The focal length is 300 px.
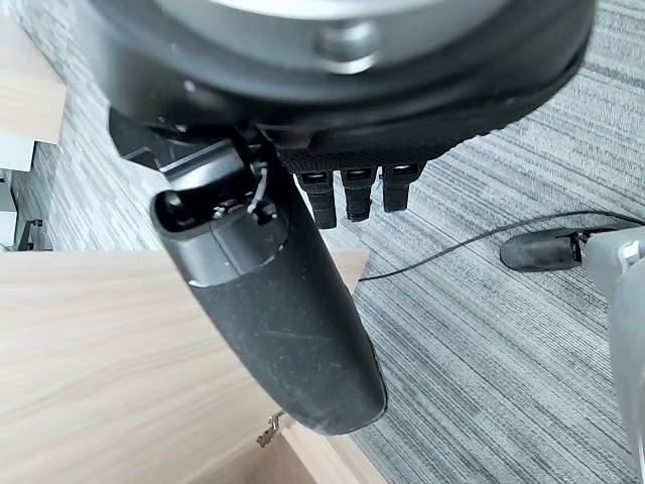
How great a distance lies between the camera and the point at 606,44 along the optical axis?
46.5cm

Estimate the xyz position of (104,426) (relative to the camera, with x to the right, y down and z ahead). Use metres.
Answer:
(-0.222, 0.179, 0.311)

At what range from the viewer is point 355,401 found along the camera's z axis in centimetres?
7.2

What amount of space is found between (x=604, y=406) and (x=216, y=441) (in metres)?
0.623

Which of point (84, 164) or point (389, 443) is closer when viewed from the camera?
point (389, 443)

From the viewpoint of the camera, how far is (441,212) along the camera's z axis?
593 millimetres

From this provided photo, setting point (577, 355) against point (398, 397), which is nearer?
point (577, 355)

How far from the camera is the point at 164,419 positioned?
373mm

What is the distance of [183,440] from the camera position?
1.382 feet

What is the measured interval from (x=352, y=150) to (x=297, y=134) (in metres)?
0.014

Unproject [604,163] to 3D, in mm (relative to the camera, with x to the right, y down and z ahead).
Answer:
(439, -134, 471)

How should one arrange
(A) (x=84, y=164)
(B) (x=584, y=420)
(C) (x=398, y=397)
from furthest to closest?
(A) (x=84, y=164)
(C) (x=398, y=397)
(B) (x=584, y=420)

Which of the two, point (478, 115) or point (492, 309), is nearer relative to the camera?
point (478, 115)

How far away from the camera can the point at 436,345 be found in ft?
1.970

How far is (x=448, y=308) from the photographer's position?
23.20 inches

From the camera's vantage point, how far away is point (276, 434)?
67.3cm

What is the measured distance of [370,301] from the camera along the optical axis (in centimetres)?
67.1

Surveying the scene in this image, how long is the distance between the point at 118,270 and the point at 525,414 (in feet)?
2.133

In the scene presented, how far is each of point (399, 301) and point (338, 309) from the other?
0.602 metres

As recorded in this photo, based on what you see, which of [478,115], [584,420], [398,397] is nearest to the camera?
[478,115]

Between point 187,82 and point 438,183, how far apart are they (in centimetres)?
61.4

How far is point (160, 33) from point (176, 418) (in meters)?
0.454

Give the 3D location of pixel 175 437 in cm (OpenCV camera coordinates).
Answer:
(-19.3, 24.8, 40.5)
